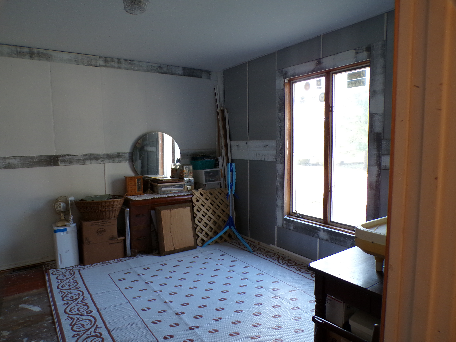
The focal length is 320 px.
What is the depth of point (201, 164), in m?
4.651
